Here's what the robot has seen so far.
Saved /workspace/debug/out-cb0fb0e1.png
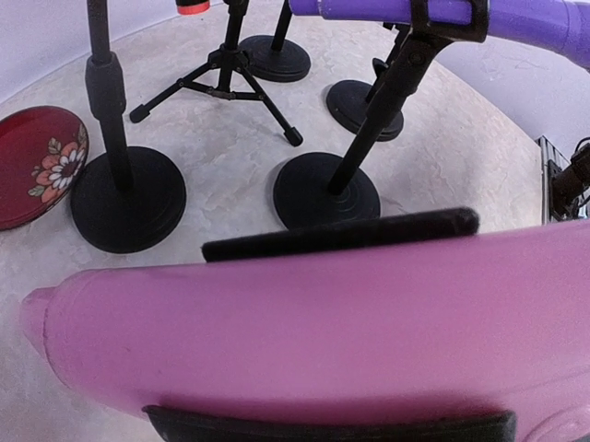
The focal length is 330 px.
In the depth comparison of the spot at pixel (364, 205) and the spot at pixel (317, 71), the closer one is the spot at pixel (364, 205).
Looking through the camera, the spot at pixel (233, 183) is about 31.3 cm away.
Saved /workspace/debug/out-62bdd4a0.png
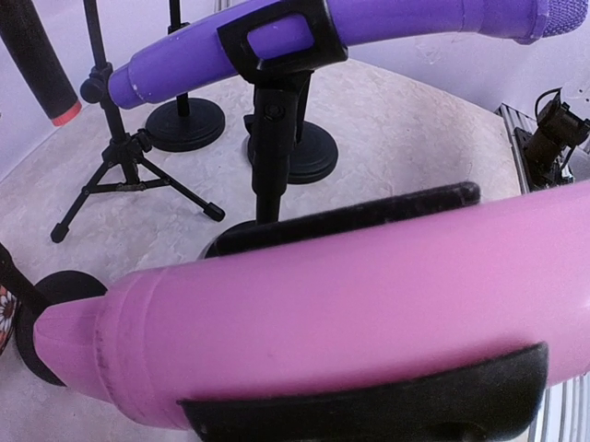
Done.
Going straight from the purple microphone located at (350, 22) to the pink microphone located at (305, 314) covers 10.5 cm.
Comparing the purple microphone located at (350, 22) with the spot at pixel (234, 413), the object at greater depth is the purple microphone located at (350, 22).
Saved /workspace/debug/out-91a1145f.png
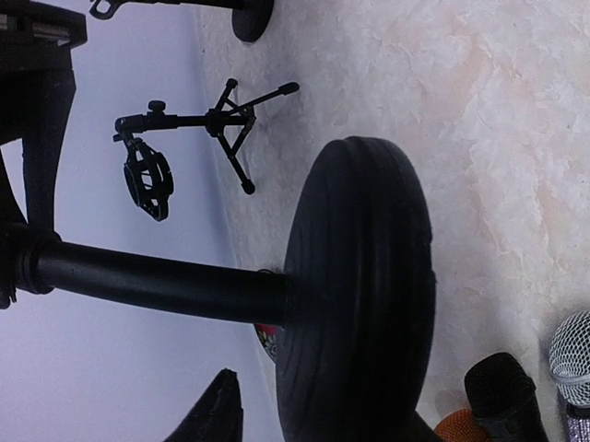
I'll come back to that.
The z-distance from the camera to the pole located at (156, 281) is 9.9 cm.
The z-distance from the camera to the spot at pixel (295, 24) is 34.5 cm.
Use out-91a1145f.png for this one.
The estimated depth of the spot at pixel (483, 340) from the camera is 21.0 cm.
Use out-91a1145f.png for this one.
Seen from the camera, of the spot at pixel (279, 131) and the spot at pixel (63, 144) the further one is the spot at pixel (63, 144).
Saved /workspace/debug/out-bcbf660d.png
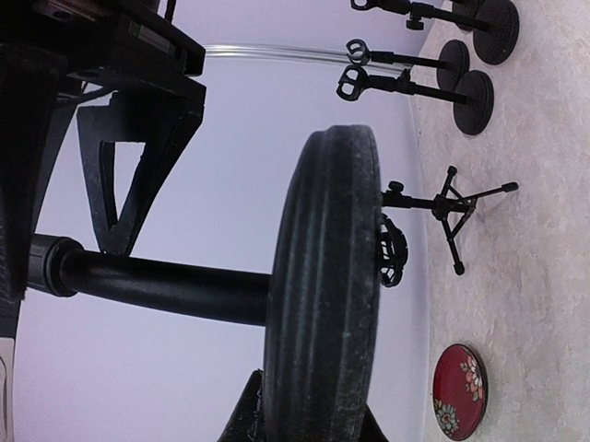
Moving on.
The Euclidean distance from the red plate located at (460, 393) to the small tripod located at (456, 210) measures 29.2 cm.
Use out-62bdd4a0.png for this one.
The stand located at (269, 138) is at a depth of 16.5 cm.
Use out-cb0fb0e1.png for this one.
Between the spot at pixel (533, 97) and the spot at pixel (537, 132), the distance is 9.5 cm.
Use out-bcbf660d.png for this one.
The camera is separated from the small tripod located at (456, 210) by 46.1 cm.
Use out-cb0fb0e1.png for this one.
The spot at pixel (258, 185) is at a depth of 32.0 cm.
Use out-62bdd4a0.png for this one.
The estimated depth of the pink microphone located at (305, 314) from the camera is 5.6 cm.
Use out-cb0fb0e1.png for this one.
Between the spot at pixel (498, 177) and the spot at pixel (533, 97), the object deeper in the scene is the spot at pixel (533, 97).
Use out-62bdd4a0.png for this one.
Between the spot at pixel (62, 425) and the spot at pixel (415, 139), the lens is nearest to the spot at pixel (62, 425).
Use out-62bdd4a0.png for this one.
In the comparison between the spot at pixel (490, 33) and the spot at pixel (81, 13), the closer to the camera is the spot at pixel (490, 33).
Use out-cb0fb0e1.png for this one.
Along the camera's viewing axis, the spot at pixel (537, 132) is 65.3 cm out.
